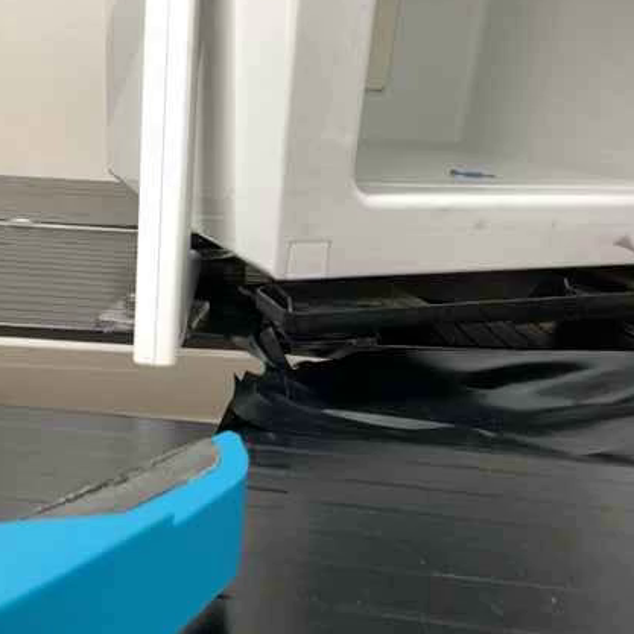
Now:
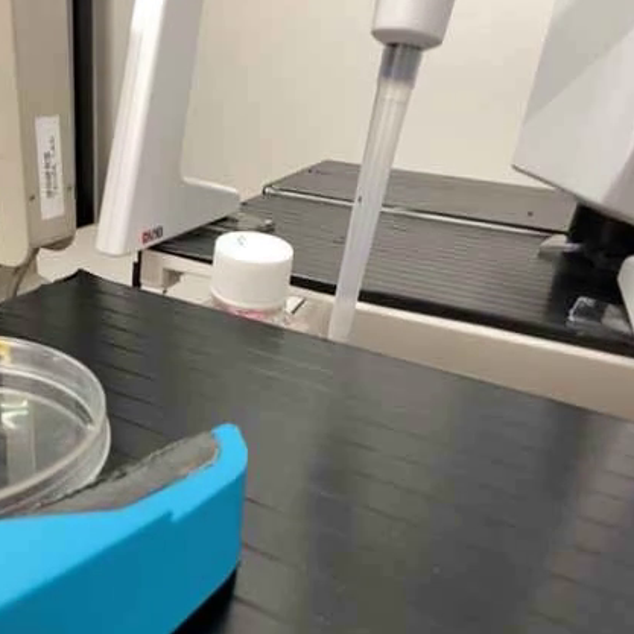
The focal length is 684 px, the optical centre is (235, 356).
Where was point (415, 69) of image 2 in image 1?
out of view
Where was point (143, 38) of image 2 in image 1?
out of view
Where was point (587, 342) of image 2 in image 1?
[129, 339]
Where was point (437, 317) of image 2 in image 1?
out of view
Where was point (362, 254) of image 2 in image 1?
out of view
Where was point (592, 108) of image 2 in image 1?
[131, 111]
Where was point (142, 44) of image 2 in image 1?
out of view
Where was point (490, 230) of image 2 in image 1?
[99, 233]
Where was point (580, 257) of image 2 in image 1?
hidden
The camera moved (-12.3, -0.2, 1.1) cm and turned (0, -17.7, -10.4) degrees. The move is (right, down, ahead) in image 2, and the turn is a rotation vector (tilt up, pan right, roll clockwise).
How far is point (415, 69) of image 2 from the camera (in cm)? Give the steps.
Match in image 1: out of view, so can't triangulate
Depth by eye ≈ 31.3 cm
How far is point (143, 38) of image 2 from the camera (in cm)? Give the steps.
Match in image 1: out of view, so can't triangulate
Depth by eye ≈ 35.4 cm
